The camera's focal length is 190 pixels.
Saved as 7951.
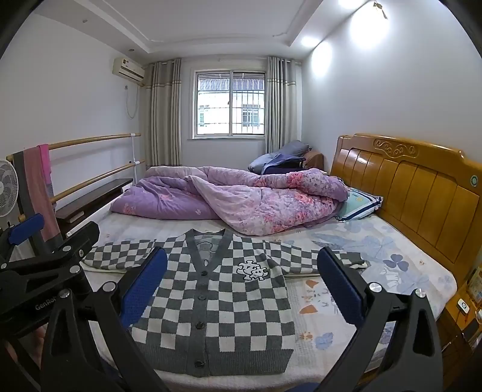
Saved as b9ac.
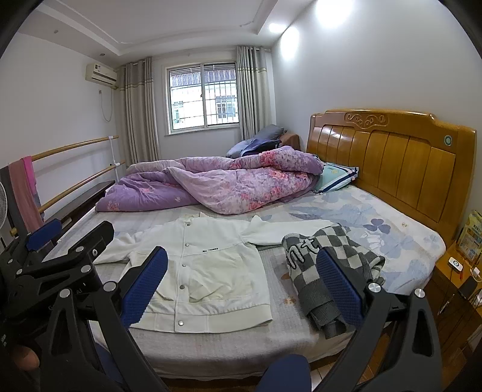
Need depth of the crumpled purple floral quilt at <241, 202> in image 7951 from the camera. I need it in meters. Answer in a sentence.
The depth is 1.08 metres.
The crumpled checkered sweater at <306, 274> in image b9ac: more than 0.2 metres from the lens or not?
yes
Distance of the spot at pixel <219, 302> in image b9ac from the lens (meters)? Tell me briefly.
Maybe 0.47 metres.
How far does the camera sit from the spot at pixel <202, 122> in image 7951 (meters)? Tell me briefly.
About 3.39 metres from the camera.
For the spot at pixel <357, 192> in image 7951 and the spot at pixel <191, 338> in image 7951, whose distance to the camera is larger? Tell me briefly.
The spot at pixel <357, 192> in image 7951, by depth.
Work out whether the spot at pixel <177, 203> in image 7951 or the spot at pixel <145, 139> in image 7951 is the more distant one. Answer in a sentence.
The more distant is the spot at pixel <145, 139> in image 7951.
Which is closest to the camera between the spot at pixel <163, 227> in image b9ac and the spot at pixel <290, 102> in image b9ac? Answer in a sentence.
The spot at pixel <163, 227> in image b9ac is closer to the camera.
